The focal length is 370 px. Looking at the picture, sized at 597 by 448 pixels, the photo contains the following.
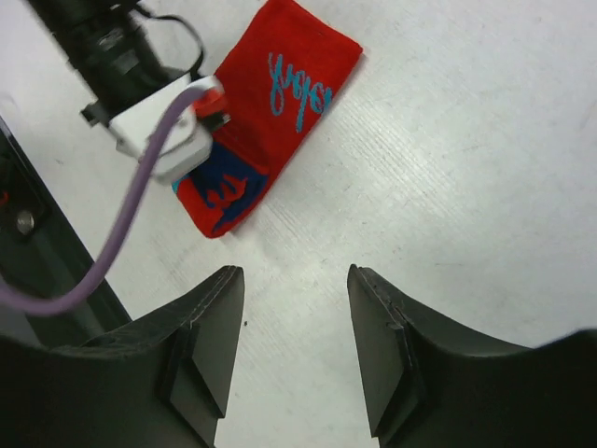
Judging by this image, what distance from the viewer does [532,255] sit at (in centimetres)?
28.5

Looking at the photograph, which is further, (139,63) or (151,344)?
(139,63)

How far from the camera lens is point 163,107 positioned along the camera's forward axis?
0.728 ft

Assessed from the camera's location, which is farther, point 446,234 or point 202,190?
point 202,190

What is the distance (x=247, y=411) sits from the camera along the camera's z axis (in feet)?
1.194

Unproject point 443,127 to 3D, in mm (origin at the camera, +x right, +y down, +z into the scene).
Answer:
(125, -81, 310)

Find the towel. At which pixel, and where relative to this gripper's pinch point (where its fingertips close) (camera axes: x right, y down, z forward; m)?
[280,93], offset (-0.013, -0.145, 0.210)

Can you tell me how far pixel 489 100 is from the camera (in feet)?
0.979

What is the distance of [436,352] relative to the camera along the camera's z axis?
62mm

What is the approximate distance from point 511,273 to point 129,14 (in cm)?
34.3

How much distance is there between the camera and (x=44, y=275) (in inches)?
18.44

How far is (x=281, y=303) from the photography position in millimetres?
355

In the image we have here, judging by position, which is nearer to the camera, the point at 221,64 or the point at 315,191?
the point at 315,191

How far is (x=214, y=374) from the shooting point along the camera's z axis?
0.106m

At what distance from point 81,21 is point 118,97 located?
4.9cm

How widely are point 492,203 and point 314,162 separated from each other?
0.157m

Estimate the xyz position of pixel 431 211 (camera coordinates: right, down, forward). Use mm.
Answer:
(114, -10, 311)

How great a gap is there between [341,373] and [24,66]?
0.565m
